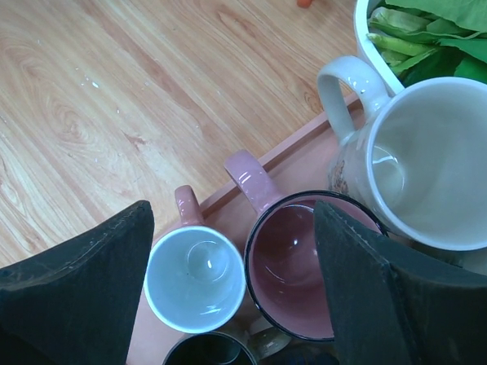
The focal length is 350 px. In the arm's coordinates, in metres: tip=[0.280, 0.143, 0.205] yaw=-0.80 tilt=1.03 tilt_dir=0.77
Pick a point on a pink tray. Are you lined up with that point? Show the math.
Pink tray: at (294, 163)
Going straight down, the gripper lands at: (231, 216)
Gap right in the picture: about 0.059 m
Gap up in the picture: about 0.048 m
Picture right, in the arm's axes = (cos(yaw), sin(yaw)) = (cos(-0.80), sin(-0.80)) = (0.697, -0.717)
Picture up, in the arm's axes = (-sin(yaw), cos(yaw)) = (0.717, 0.697)
Move = gap right * picture right + gap up * picture up = 0.059 * (0.697, -0.717) + 0.048 * (0.717, 0.697) = (0.076, -0.009) m
Target = tip + move = (0.280, 0.143) + (0.076, -0.009) = (0.356, 0.134) m
Length of the move = sqrt(0.076^2 + (-0.009)^2) = 0.077 m
Lined up (within 0.02 m)? 0.077 >= 0.02, so no
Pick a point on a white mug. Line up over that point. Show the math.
White mug: at (438, 164)
Going straight down, the gripper lands at: (231, 216)
Gap right in the picture: about 0.158 m
Gap up in the picture: about 0.036 m
Picture right, in the arm's axes = (cos(yaw), sin(yaw)) = (cos(-0.80), sin(-0.80)) = (0.697, -0.717)
Picture up, in the arm's axes = (-sin(yaw), cos(yaw)) = (0.717, 0.697)
Move = gap right * picture right + gap up * picture up = 0.158 * (0.697, -0.717) + 0.036 * (0.717, 0.697) = (0.136, -0.088) m
Target = tip + move = (0.280, 0.143) + (0.136, -0.088) = (0.416, 0.055) m
Length of the move = sqrt(0.136^2 + (-0.088)^2) = 0.162 m
Lined up to begin with (within 0.02 m)? 0.162 >= 0.02, so no
